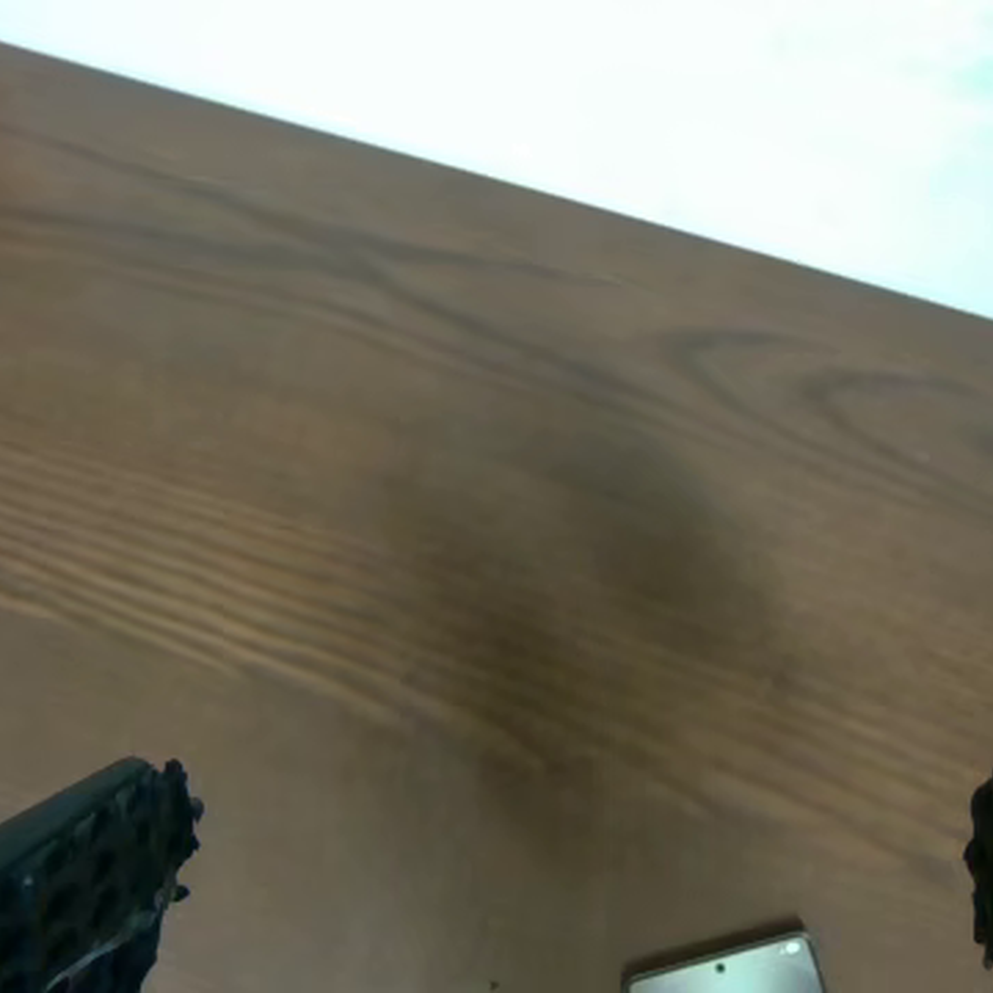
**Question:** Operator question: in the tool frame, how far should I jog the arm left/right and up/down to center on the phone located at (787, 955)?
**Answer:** right 3.2 in; down 9.7 in

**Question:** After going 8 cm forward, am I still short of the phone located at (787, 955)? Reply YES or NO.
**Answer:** YES

